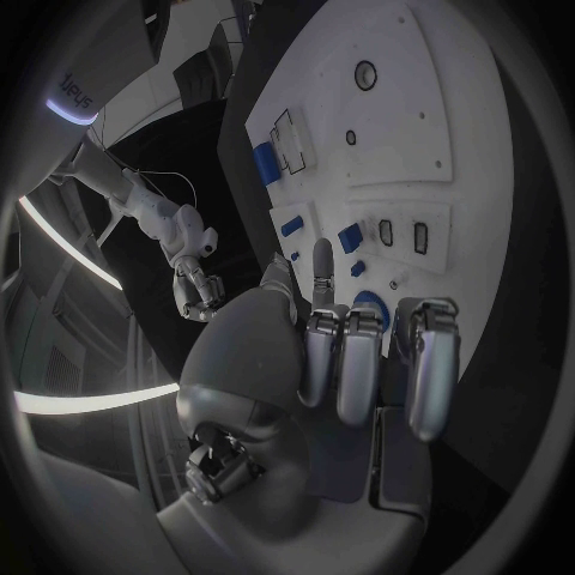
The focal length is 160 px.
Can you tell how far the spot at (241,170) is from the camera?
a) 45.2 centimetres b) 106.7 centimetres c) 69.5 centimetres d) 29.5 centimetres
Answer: a
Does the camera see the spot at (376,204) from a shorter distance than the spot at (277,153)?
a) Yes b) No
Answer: a
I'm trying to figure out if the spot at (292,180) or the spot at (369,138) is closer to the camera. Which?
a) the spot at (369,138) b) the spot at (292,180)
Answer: a
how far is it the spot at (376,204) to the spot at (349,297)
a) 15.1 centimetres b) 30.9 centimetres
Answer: a
